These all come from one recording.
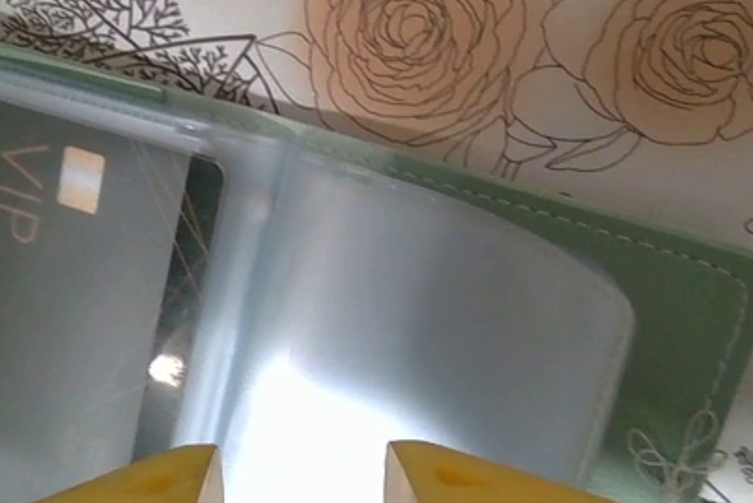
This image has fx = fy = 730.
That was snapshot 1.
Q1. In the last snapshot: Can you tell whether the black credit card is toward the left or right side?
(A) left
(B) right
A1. A

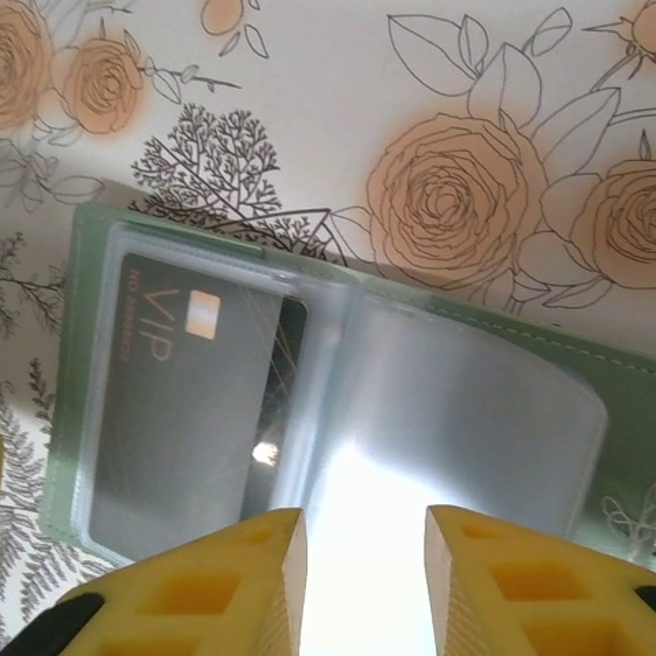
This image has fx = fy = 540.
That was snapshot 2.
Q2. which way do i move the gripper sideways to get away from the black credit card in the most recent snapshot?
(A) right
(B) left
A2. A

